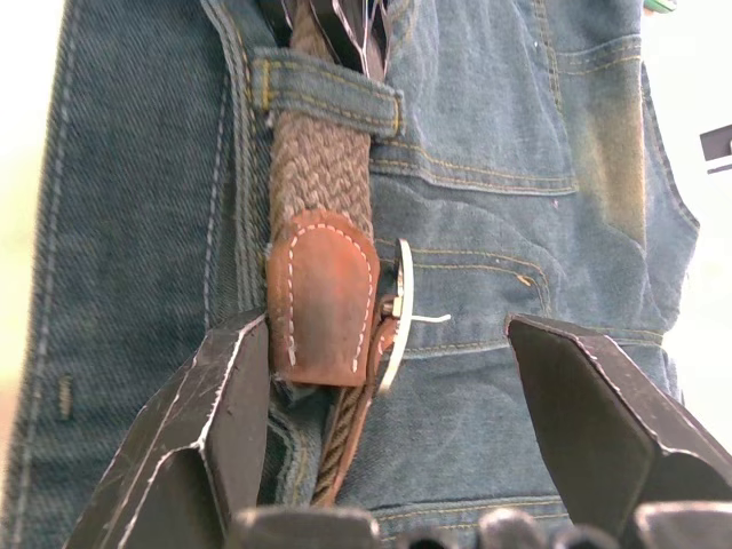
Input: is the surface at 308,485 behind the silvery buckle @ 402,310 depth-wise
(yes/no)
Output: no
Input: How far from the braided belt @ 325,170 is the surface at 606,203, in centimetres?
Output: Roughly 19.0 centimetres.
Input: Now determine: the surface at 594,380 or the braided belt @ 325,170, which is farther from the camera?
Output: The braided belt @ 325,170 sits farther back.
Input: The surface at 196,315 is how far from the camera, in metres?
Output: 0.107 metres.
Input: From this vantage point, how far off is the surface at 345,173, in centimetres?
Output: It's about 11.3 centimetres away.
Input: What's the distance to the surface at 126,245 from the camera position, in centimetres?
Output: It's about 10.1 centimetres away.
